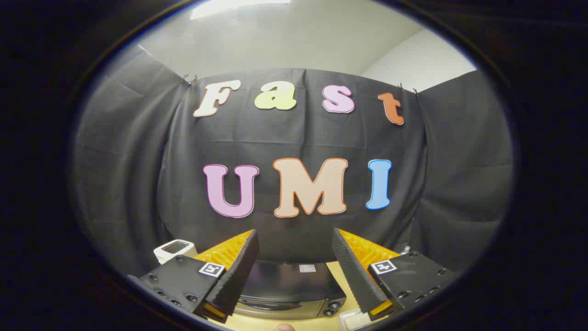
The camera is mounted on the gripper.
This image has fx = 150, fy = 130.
Q1. please estimate depth for pixel [187, 94]
Reply in plain English.
A1. Roughly 70.1 cm from the viewpoint.

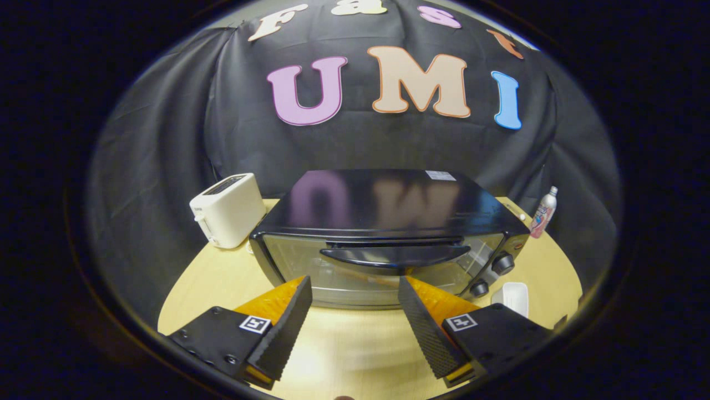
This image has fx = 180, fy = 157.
Q2. please estimate depth for the black toaster oven at [388, 205]
Reply in plain English.
A2. Roughly 21.1 cm from the viewpoint.

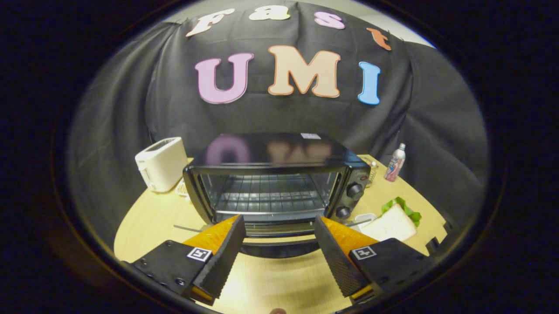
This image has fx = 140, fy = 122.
Q3. please estimate depth for pixel [212, 253]
Reply in plain English.
A3. Roughly 6.5 cm from the viewpoint.

